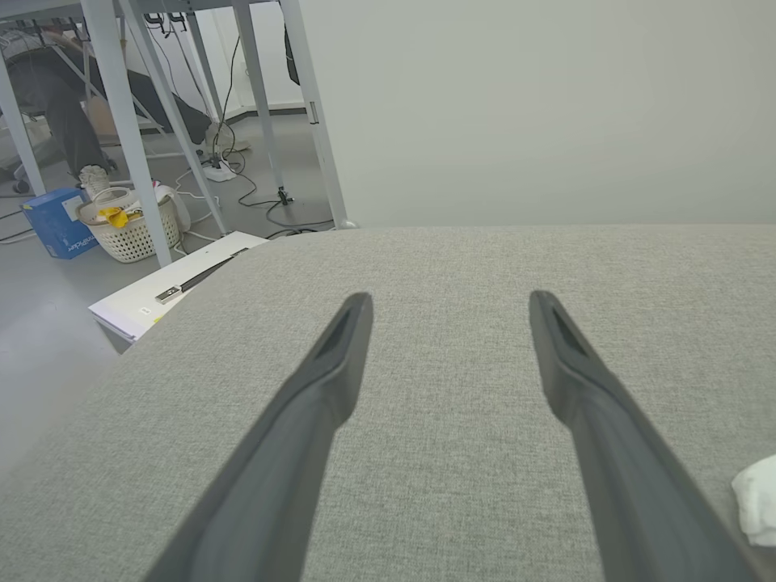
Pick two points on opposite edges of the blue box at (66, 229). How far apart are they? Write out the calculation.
True size ≈ 19.0 cm
Edges: (48, 192), (78, 253)
Size in the image = sqrt((78 - 48)^2 + (253 - 192)^2) = 68 px
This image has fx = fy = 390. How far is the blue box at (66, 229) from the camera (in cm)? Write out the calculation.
Distance from the camera = focal length * true size / size in the image = 390 * 19.0 / 68 = 109.0 cm
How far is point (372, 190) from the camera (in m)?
0.651
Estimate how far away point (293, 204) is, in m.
1.368
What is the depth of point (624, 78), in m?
0.485
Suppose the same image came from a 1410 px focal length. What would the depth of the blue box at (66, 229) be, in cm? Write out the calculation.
Distance from the camera = focal length * true size / size in the image = 1410 * 19.0 / 68 = 394.0 cm
